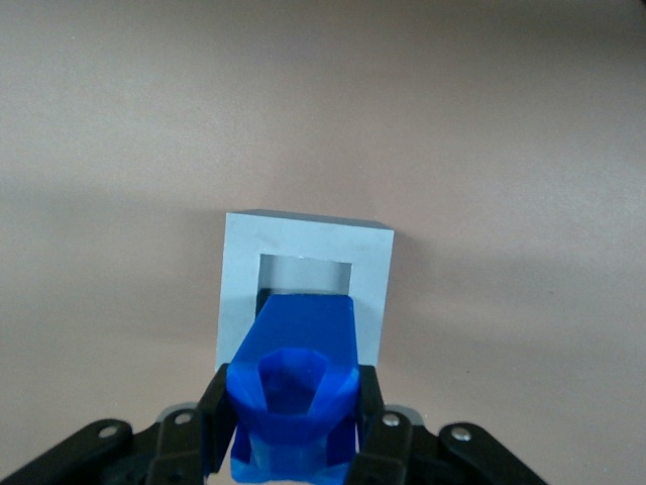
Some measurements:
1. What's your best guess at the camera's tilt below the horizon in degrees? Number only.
84
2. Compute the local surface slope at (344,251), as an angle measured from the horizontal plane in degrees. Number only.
3
